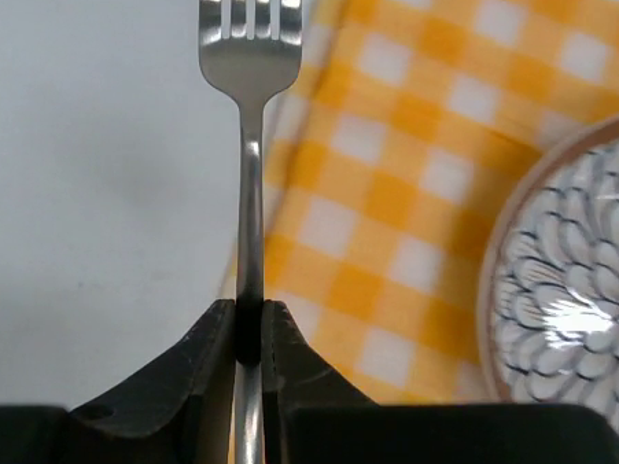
distance camera to pixel x=471, y=379 - 27.7 centimeters
farther from camera (pixel x=206, y=390 vs pixel x=228, y=408) - pixel x=228, y=408
distance between pixel x=206, y=390 and pixel x=50, y=85 - 24.0 centimeters
depth reading for pixel x=364, y=269 - 27.1 centimeters
pixel x=364, y=269 → pixel x=538, y=382 length - 10.6 centimeters
pixel x=538, y=382 range from camera - 27.6 centimeters
